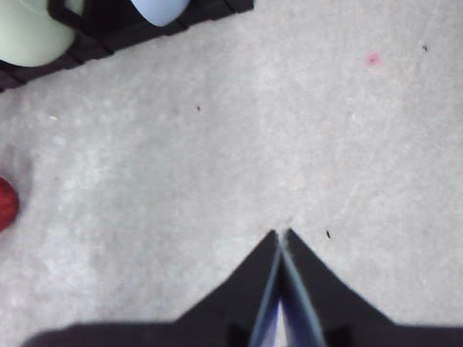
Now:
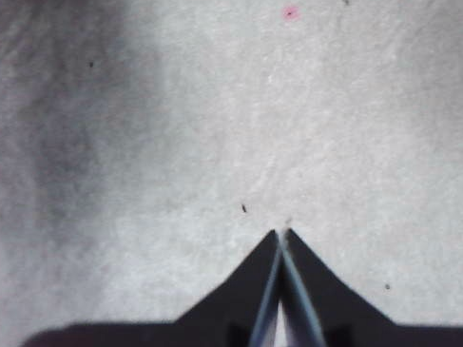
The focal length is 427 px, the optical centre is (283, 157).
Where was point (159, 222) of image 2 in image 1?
[250, 246]
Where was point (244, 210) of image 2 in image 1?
[328, 236]
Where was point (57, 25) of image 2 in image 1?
[172, 76]
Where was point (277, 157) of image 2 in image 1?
[360, 187]
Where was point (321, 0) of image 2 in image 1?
[402, 48]
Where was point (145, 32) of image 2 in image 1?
[245, 80]
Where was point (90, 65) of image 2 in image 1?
[198, 108]
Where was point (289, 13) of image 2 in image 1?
[372, 60]
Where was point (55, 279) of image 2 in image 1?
[157, 295]
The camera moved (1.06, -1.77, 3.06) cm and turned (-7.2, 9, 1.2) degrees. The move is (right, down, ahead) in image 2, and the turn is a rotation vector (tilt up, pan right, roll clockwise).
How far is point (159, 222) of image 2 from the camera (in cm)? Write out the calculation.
In image 1: (250, 246)
Lens distortion: small
Without the rotation = (250, 246) rotated by (7.2, -9, -1.2) degrees = (184, 194)
Shift in y = 194 - 222 = -28 px
Pixels from centre = 194 - 157 = 37 px
Depth = (focal length * move down - pixels from centre * move ahead) / shift = (427 * (-1.77) - 37 * 3.06) / (-28) = (-755.79 - 113.22) / (-28) = -869.01 / (-28) = 31.0 cm
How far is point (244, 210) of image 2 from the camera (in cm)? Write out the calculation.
In image 1: (328, 236)
Lens distortion: small
Without the rotation = (328, 236) rotated by (7.2, -9, -1.2) degrees = (262, 181)
Shift in y = 181 - 210 = -29 px
Pixels from centre = 181 - 157 = 24 px
Depth = (focal length * move down - pixels from centre * move ahead) / shift = (427 * (-1.77) - 24 * 3.06) / (-29) = (-755.79 - 73.44) / (-29) = -829.23 / (-29) = 28.6 cm
